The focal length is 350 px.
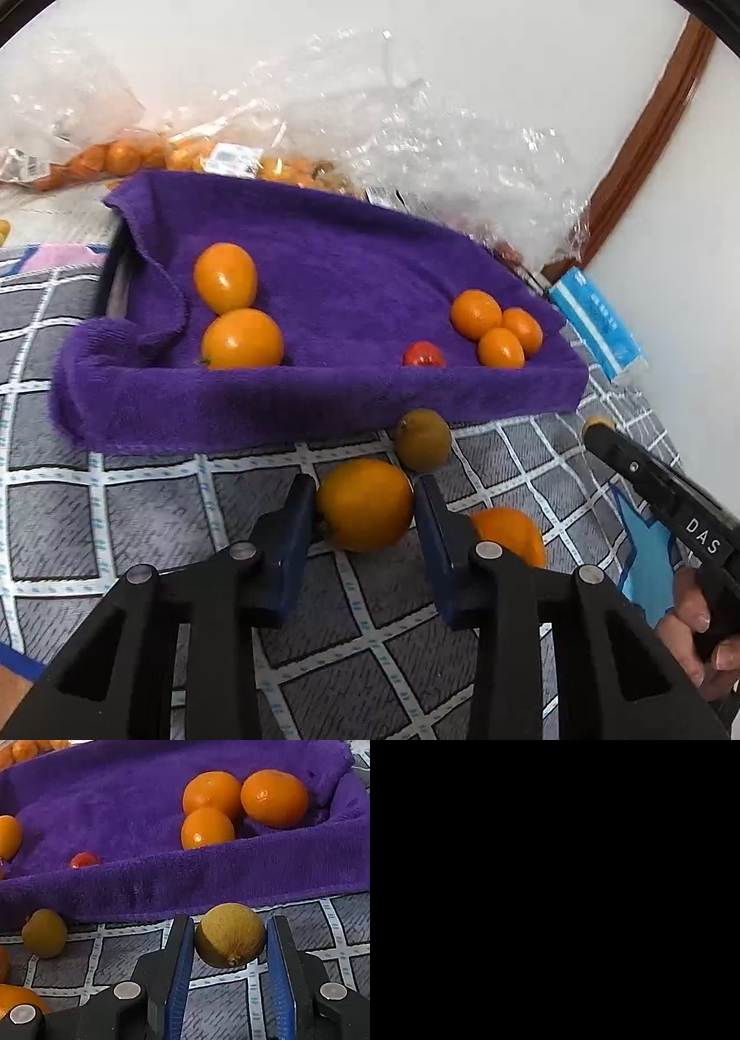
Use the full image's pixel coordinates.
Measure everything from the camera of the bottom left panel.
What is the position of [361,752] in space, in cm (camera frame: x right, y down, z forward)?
(15.0, -11.5, 25.0)

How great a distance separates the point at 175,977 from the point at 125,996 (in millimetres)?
15

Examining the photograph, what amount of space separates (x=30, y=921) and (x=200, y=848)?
0.107m

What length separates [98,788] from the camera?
0.315 metres

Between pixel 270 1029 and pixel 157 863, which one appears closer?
pixel 270 1029

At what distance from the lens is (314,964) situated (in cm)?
9.3

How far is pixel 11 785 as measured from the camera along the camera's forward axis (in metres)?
0.343

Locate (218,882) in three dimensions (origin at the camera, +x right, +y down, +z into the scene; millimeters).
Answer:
(17, -3, 172)

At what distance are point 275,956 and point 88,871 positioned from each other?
113mm

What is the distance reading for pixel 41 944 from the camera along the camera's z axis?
0.181 metres

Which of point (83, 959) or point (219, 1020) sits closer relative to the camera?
point (219, 1020)

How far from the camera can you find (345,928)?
151 mm

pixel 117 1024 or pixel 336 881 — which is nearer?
pixel 117 1024

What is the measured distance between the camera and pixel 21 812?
1.065ft

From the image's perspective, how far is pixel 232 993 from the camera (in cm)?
14.7

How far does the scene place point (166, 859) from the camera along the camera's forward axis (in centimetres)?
16.9

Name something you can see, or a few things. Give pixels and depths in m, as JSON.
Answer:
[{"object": "yellow-green fruit", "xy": [231, 935], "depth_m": 0.113}]

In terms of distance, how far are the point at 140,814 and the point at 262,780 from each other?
0.343 ft
